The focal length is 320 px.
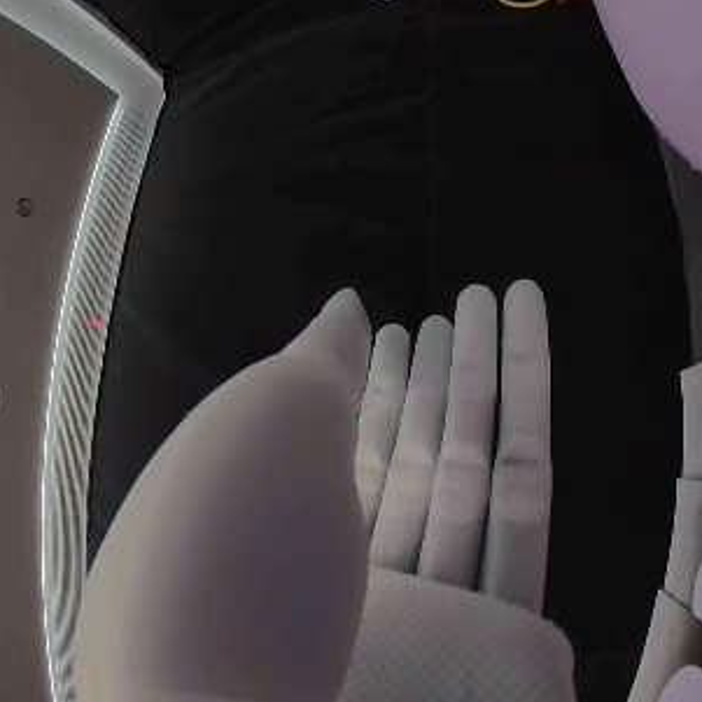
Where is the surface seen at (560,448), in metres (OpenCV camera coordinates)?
(0.382, 0.125, 0.496)

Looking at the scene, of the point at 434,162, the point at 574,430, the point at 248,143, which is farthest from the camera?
the point at 248,143

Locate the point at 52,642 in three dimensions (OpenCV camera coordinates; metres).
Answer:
(-1.241, 0.974, 0.683)

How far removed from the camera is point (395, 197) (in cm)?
69.5

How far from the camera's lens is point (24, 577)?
64.2cm

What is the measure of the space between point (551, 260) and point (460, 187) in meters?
0.22

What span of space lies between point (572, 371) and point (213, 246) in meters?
0.94

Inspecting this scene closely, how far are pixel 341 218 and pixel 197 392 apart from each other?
0.54 meters

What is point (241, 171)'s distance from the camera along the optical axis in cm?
89.8

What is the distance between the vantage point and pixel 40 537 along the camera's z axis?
2.404 ft

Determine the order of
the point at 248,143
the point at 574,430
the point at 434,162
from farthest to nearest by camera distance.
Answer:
the point at 248,143 → the point at 434,162 → the point at 574,430

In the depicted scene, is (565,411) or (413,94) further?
(413,94)

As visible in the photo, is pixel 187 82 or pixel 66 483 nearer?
pixel 66 483

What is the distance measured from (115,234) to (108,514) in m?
0.91

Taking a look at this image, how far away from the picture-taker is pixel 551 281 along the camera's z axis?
0.55m

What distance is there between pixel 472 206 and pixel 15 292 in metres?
1.39

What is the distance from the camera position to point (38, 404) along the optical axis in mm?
766

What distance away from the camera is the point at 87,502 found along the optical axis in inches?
36.39

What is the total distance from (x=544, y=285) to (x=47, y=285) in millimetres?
1477

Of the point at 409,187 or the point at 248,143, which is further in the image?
the point at 248,143

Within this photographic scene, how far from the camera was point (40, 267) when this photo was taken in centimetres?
76.6

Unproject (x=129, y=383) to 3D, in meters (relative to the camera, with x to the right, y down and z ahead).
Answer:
(-0.774, 0.074, 0.925)

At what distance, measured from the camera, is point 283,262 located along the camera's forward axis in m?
0.78
